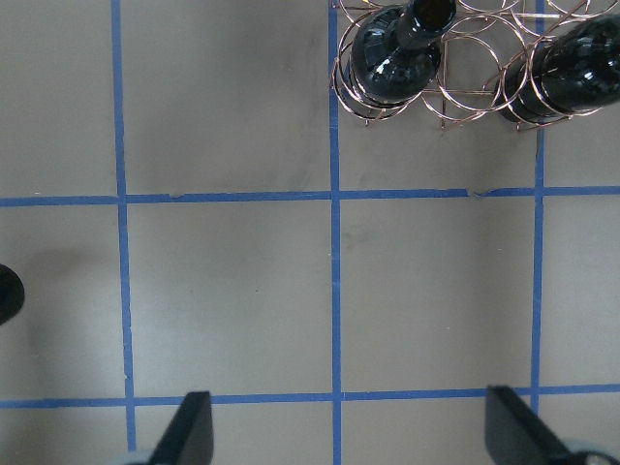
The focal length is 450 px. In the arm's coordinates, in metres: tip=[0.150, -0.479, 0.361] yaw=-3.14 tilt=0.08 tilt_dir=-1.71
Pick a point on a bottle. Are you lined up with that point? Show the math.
Bottle: at (575, 70)
Where the gripper would land: (320, 277)
Error right in the image ≈ 0.203 m
Error up in the image ≈ 0.183 m
Image right, in the arm's axes = (cos(yaw), sin(yaw)) = (cos(-3.14), sin(-3.14)) = (-1.000, -0.002)
Image up, in the arm's axes = (-sin(yaw), cos(yaw)) = (0.002, -1.000)
Move = error right × image right + error up × image up = 0.203 × (-1.000, -0.002) + 0.183 × (0.002, -1.000) = (-0.203, -0.183) m
Target = tip + move = (0.150, -0.479) + (-0.203, -0.183) = (-0.053, -0.662) m
Length of the move = √((-0.203)² + (-0.183)²) = 0.273 m
Lined up (within 0.02 m)? 0.273 ≥ 0.02, so no
